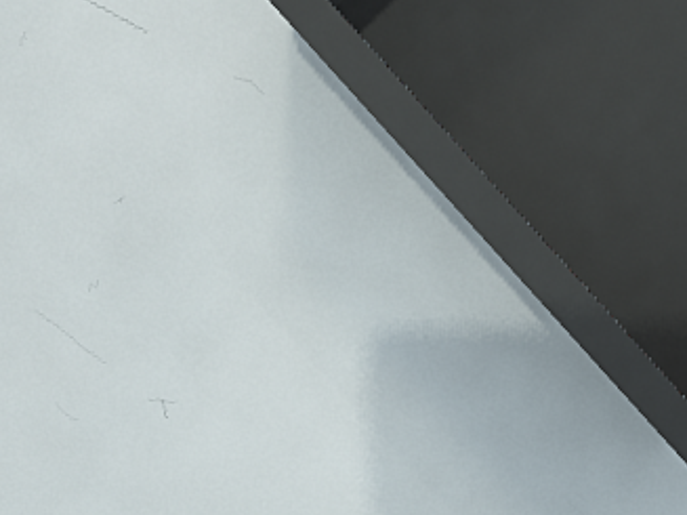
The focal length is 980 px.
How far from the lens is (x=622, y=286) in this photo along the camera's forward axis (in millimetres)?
173

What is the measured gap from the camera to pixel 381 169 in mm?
181

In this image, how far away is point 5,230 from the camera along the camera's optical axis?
0.630ft

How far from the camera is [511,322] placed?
0.590 feet

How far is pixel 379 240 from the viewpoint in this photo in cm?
18.2

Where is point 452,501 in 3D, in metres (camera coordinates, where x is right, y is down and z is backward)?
(0.021, 0.046, -0.185)

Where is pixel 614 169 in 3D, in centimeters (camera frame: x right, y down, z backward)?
(4.8, -1.6, -17.2)

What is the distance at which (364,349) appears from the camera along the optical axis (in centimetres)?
18.4

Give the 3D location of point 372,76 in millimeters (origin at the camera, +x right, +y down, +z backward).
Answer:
(4, -26, -145)

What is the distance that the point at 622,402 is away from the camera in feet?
0.585

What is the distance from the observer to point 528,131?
0.173 metres

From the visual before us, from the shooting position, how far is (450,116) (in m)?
0.175
